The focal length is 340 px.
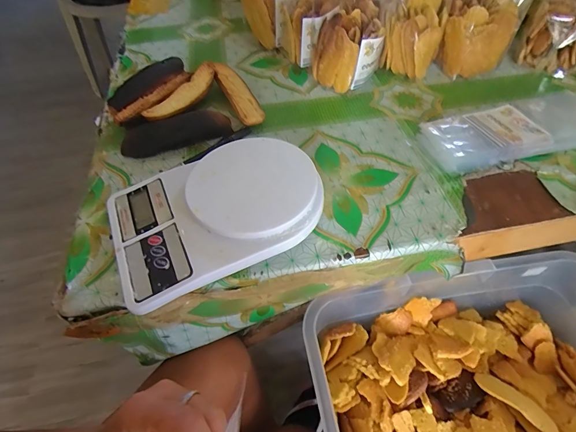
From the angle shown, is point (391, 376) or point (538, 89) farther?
point (538, 89)

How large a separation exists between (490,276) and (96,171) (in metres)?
0.542

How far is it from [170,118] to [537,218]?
1.489 feet

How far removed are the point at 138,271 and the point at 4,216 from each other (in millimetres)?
1275

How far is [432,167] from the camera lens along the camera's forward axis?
400mm

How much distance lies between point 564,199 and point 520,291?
21.5cm

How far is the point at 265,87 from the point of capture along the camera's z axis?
0.542 m

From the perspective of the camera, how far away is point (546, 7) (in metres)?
0.512

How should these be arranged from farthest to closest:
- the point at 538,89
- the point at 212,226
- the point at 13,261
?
the point at 13,261
the point at 538,89
the point at 212,226

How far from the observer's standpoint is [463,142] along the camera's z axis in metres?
0.409

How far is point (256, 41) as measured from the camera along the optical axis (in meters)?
0.621

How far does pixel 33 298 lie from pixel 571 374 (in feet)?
4.275

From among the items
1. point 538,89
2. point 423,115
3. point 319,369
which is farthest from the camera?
point 538,89

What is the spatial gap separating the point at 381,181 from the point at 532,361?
14.86 inches

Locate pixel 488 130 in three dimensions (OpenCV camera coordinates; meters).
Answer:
(0.248, -0.106, 0.415)

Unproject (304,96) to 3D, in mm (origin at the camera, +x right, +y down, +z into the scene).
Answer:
(26, -187, 526)

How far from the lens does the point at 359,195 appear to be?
1.265ft

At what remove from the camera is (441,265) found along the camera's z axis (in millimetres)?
380

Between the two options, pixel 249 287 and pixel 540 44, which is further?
pixel 540 44

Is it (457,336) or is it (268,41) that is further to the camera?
(268,41)

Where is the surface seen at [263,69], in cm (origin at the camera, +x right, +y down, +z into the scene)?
(-4.3, -25.2, 57.3)

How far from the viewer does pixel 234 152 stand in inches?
15.29

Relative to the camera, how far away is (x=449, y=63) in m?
0.529
